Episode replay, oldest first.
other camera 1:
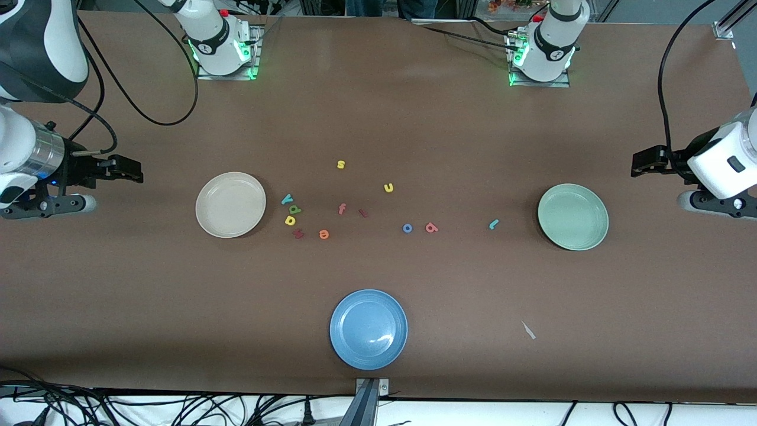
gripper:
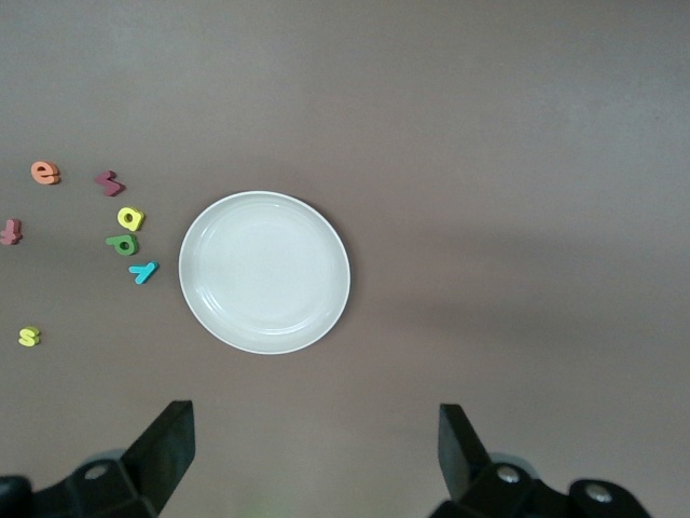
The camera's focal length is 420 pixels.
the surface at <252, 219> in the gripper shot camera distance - 19.0 inches.
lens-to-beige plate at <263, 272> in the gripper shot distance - 19.8 inches.
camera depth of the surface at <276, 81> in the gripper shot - 17.5 inches.
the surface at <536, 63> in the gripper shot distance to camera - 17.0 inches.
